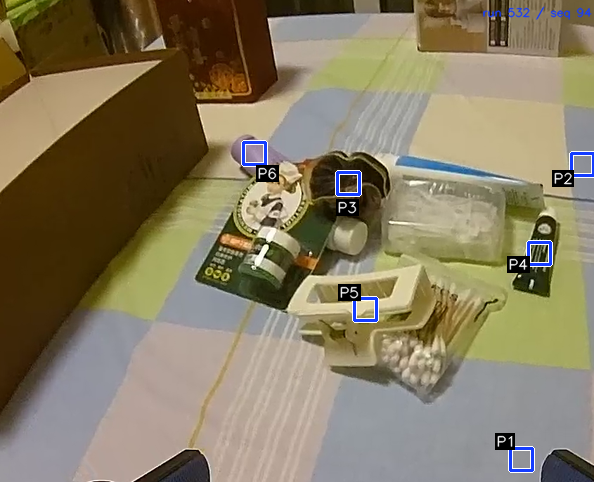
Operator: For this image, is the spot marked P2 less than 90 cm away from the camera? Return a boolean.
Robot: True
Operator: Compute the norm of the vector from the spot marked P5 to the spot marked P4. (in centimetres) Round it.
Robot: Around 14 cm.
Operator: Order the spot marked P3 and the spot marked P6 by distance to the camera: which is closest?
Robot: The spot marked P3 is closer to the camera.
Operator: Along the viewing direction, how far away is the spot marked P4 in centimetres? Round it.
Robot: It's about 33 cm away.
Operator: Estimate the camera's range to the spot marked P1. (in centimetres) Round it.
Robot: Approximately 24 cm.
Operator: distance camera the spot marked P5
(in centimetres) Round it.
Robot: The spot marked P5 sits about 28 cm away.
